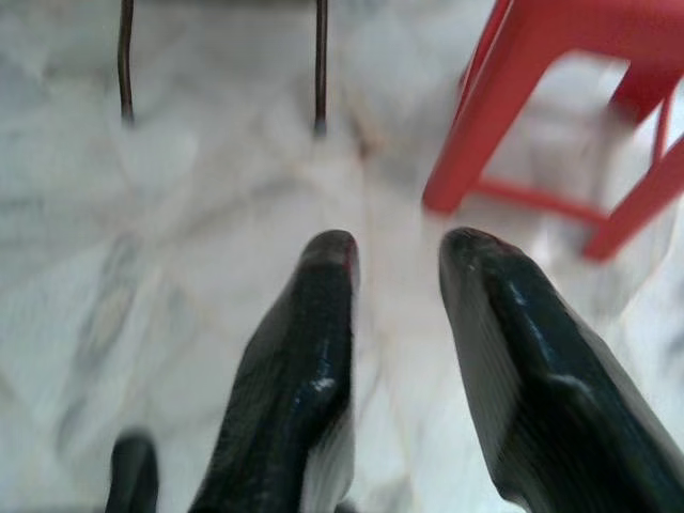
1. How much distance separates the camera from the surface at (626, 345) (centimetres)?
75.1 centimetres.
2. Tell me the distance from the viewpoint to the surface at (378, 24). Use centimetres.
100.2 centimetres.
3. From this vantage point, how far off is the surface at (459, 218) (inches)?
33.1 inches.
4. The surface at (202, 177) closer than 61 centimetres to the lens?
No.
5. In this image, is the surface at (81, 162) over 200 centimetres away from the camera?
No.
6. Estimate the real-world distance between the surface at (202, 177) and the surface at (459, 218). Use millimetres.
522 millimetres.
